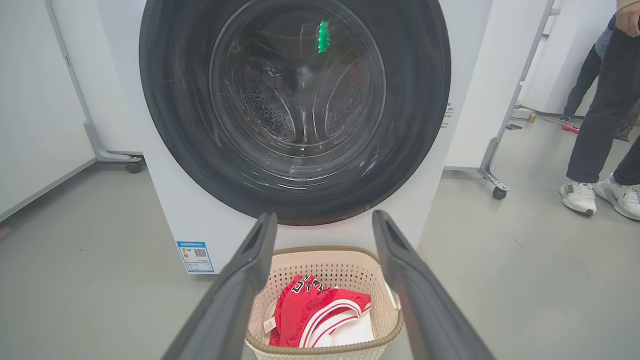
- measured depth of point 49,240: 59.9 cm
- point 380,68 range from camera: 36.1 cm
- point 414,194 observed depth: 45.6 cm
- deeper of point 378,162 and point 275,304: point 275,304
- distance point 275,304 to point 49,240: 63.3 cm
